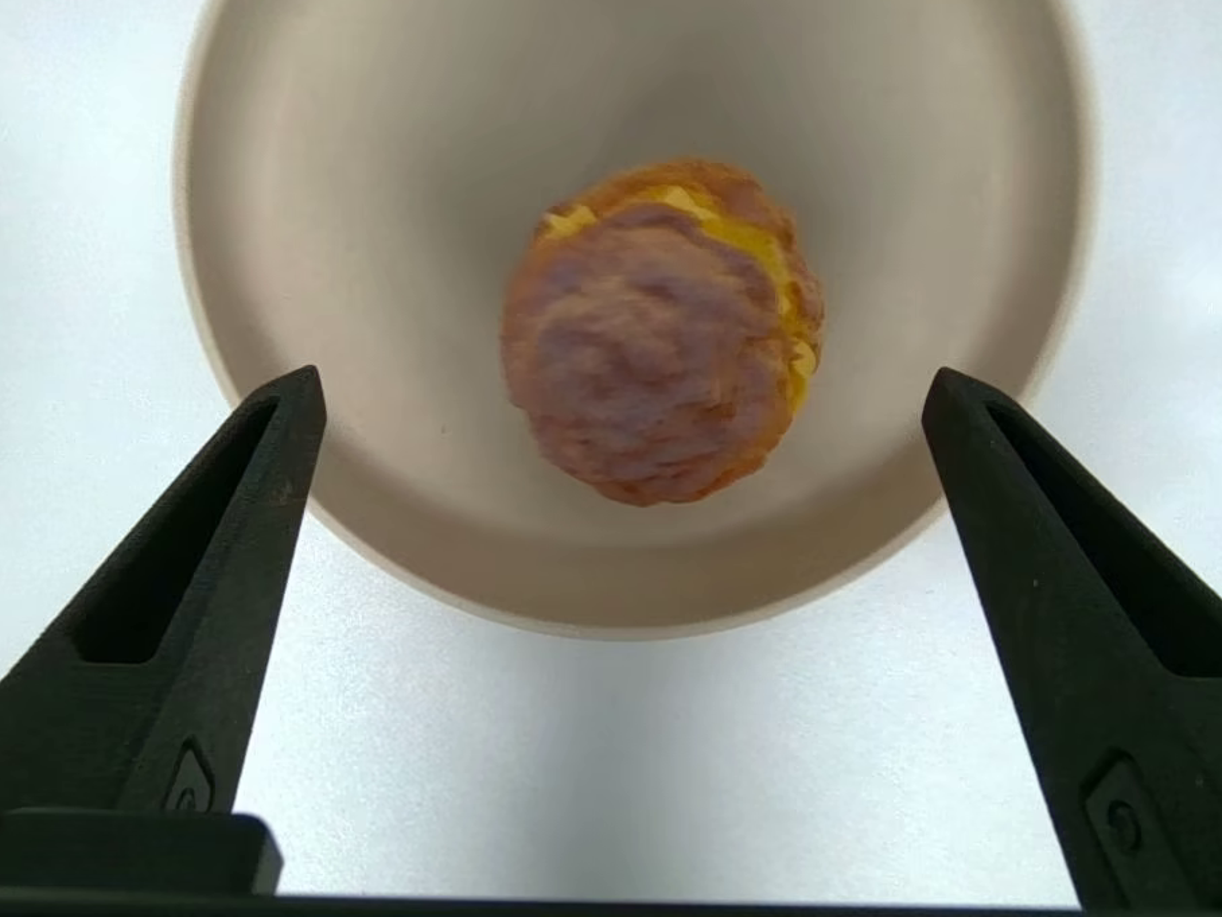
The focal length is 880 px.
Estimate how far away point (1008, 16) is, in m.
0.218
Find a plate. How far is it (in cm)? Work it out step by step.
Position in the image: (323, 151)
Edges: (191, 292), (1066, 292)
Size in pixels = 1066 - 191 = 875 px
Real size ≈ 21.6 cm
Depth = focal length × real size / size in pixels = 880 × 21.6 / 875 = 21.7 cm
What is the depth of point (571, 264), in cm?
18.2
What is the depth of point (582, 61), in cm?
24.1
